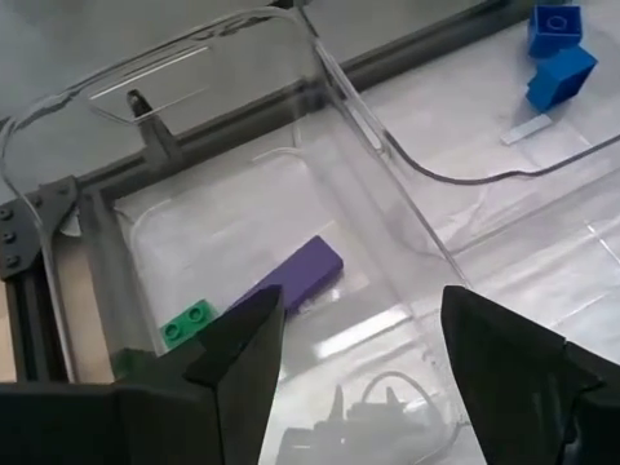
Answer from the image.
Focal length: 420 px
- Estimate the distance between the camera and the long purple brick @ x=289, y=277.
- 25.6 cm
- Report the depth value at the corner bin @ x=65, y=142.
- 32.8 cm
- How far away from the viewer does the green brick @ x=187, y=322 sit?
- 24.6 cm
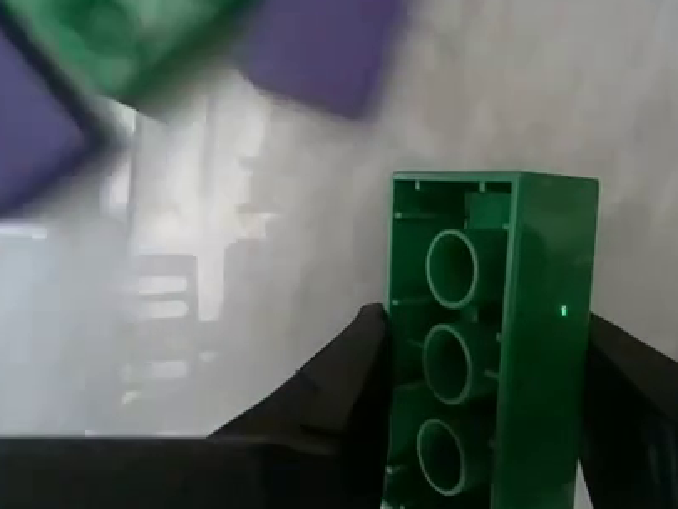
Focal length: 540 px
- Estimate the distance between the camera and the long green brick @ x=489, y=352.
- 7.9 cm
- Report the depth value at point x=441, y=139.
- 11.2 cm
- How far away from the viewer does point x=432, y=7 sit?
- 10.9 cm
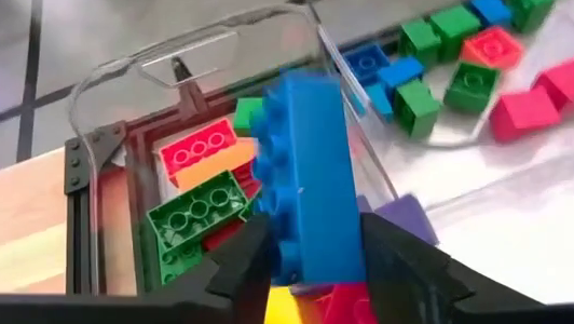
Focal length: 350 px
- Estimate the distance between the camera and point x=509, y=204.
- 25.3 cm
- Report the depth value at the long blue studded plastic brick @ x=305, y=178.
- 9.9 cm
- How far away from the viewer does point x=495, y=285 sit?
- 6.4 cm
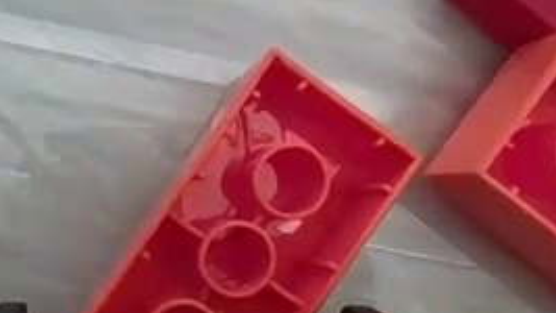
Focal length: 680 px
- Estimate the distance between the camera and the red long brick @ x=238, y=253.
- 11.8 cm
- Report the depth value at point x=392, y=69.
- 14.9 cm
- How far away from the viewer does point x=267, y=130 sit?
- 11.9 cm
